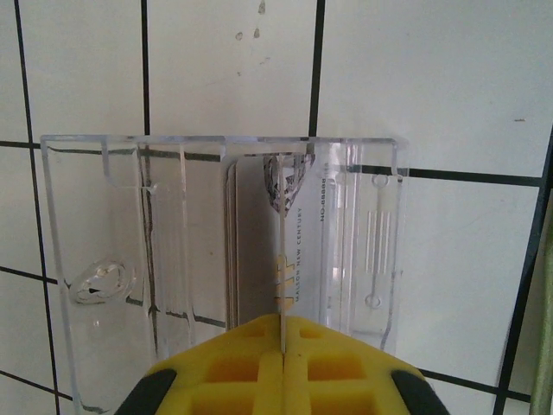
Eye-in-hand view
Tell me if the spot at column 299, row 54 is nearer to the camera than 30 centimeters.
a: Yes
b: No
a

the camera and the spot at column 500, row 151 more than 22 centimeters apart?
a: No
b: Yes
a

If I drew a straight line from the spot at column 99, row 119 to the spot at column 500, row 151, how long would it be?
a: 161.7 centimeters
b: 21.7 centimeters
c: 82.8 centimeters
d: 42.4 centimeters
b

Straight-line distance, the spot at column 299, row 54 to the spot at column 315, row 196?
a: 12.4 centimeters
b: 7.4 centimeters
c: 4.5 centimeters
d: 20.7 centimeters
b

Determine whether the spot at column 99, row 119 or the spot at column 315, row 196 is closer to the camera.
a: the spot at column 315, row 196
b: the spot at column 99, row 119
a

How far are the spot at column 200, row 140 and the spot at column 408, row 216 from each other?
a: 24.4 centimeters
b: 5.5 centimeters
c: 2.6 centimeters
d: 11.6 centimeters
d

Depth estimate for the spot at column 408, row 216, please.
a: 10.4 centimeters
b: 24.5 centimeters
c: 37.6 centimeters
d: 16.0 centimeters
d

